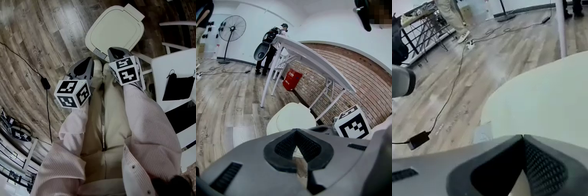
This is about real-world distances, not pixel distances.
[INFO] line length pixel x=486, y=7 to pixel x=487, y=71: 2.45 m
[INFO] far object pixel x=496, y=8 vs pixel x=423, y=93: Pixel x=496, y=8
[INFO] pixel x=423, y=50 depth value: 2.54 m
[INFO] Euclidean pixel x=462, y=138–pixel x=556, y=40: 1.11 m
